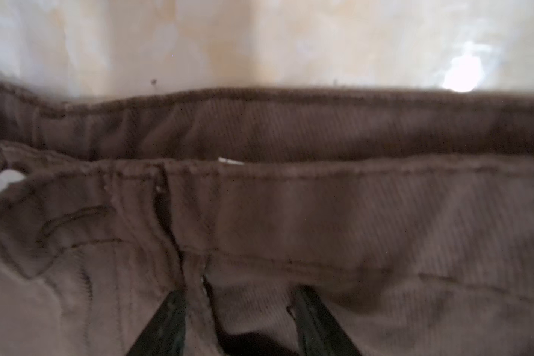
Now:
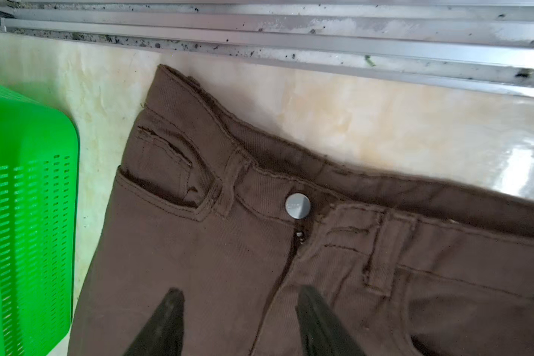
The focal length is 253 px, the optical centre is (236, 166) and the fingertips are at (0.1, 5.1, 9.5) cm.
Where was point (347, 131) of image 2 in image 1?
[177, 18]
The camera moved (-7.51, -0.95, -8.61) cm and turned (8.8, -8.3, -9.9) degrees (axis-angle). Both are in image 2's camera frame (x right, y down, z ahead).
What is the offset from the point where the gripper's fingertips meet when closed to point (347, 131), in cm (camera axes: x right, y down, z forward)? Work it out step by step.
In image 1: (177, 18)
Lens distortion: small
With the camera's turn undone = (177, 18) rotated by (-8.8, 8.3, 9.9) degrees = (238, 64)
Disparity in x = 238 − 347 = -109 px
Pixels from centre = 238 − 236 = 2 px
Depth = (focal length × move right − pixels from centre × move ahead) / disparity = (253 × (-7.51) − 2 × (-8.61)) / (-109) = (-1900.03 − (-17.22)) / (-109) = -1882.81 / (-109) = 17.3 cm
Right of the camera ≈ 7.6 cm
Down from the camera ≈ -2.2 cm
Offset = (right, down, depth) − fingertips = (7.6, -2.2, 17.3) − (0.1, 5.1, 9.5) = (7.5, -7.3, 7.8) cm
Would closing now pinch that exact spot? no
